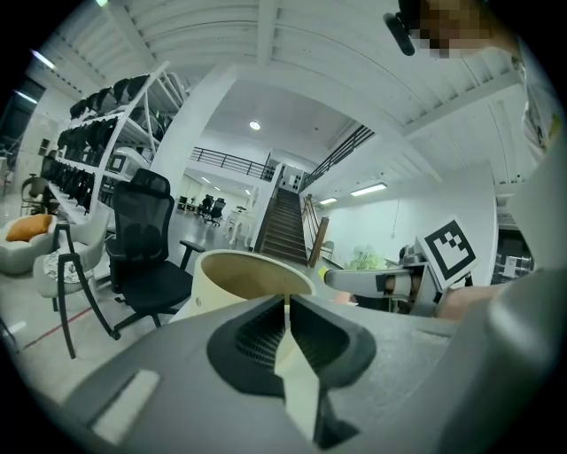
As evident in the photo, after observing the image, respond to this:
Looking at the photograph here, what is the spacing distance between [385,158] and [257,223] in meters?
2.840

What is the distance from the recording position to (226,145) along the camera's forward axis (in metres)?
5.415

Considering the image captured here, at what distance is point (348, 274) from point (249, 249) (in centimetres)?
281.2

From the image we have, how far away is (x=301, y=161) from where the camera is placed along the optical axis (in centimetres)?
595.6

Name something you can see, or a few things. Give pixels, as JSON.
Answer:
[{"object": "dark staircase", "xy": [285, 226]}]

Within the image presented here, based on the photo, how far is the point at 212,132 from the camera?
16.711 feet

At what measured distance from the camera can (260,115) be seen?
4575 millimetres

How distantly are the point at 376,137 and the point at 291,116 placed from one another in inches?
163.12

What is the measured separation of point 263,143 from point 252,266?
23.474 feet

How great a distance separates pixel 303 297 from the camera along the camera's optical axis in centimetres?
9.8

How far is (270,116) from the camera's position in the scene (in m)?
4.573

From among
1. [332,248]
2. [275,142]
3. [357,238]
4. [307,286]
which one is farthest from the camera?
[275,142]

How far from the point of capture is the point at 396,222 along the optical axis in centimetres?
233.3

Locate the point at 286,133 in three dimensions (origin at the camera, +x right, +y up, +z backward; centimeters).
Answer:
(8.4, 440.6, -537.4)

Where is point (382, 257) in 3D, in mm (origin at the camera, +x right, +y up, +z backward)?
(356, -104, -421)

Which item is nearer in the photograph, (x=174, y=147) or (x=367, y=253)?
(x=367, y=253)

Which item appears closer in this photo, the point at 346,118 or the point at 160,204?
the point at 160,204

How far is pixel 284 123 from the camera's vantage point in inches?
191.21
